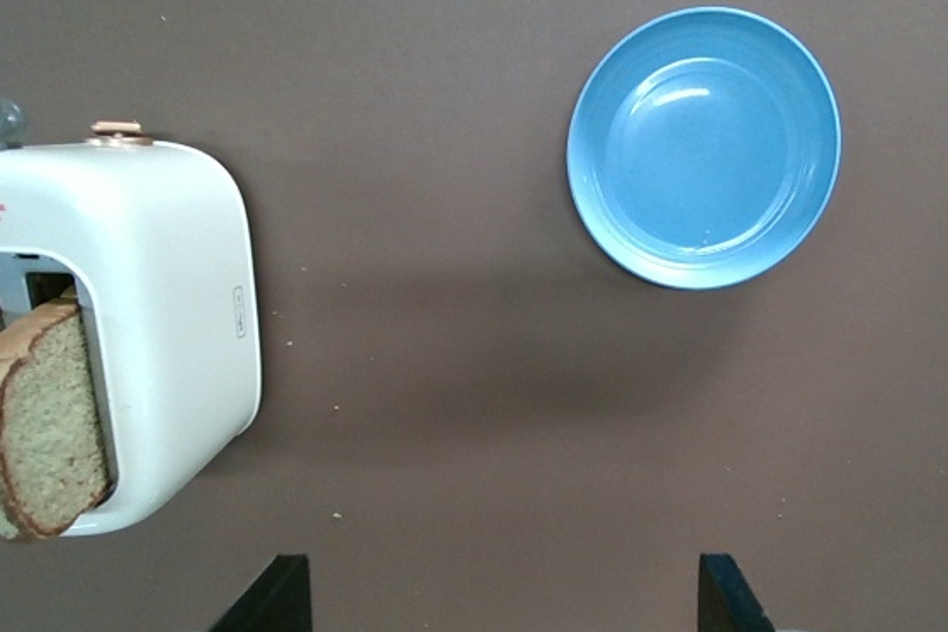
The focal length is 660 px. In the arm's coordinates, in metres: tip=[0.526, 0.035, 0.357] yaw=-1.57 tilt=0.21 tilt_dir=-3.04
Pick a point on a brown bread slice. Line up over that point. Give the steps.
Brown bread slice: at (51, 432)
Spot straight below the gripper: (525, 260)
Gap right in the image ≈ -0.237 m
Gap up in the image ≈ -0.040 m
Image right, in the arm's axes = (cos(yaw), sin(yaw)) = (cos(-1.57), sin(-1.57)) = (0.001, -1.000)
Image up, in the arm's axes = (-sin(yaw), cos(yaw)) = (1.000, 0.001)
Move = gap right × image right + gap up × image up = -0.237 × (0.001, -1.000) + (-0.040) × (1.000, 0.001) = (-0.040, 0.237) m
New position = tip + move = (0.526, 0.035) + (-0.040, 0.237) = (0.486, 0.272) m
Distance to move = √((-0.040)² + 0.237²) = 0.240 m
Lined up to begin with (within 0.02 m)? 0.240 ≥ 0.02, so no
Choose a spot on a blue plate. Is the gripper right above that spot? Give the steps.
Blue plate: at (705, 146)
Spot straight below the gripper: (525, 260)
Gap right in the image ≈ 0.136 m
Gap up in the image ≈ 0.084 m
Image right, in the arm's axes = (cos(yaw), sin(yaw)) = (cos(-1.57), sin(-1.57)) = (0.001, -1.000)
Image up, in the arm's axes = (-sin(yaw), cos(yaw)) = (1.000, 0.001)
Move = gap right × image right + gap up × image up = 0.136 × (0.001, -1.000) + 0.084 × (1.000, 0.001) = (0.084, -0.136) m
New position = tip + move = (0.526, 0.035) + (0.084, -0.136) = (0.610, -0.101) m
Distance to move = √(0.084² + (-0.136)²) = 0.160 m
Lined up (within 0.02 m)? 0.160 ≥ 0.02, so no
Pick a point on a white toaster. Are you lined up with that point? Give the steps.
White toaster: at (162, 330)
Spot straight below the gripper: (525, 260)
Gap right in the image ≈ -0.208 m
Gap up in the image ≈ -0.006 m
Image right, in the arm's axes = (cos(yaw), sin(yaw)) = (cos(-1.57), sin(-1.57)) = (0.001, -1.000)
Image up, in the arm's axes = (-sin(yaw), cos(yaw)) = (1.000, 0.001)
Move = gap right × image right + gap up × image up = -0.208 × (0.001, -1.000) + (-0.006) × (1.000, 0.001) = (-0.006, 0.208) m
New position = tip + move = (0.526, 0.035) + (-0.006, 0.208) = (0.520, 0.243) m
Distance to move = √((-0.006)² + 0.208²) = 0.208 m
Lined up (within 0.02 m)? 0.208 ≥ 0.02, so no
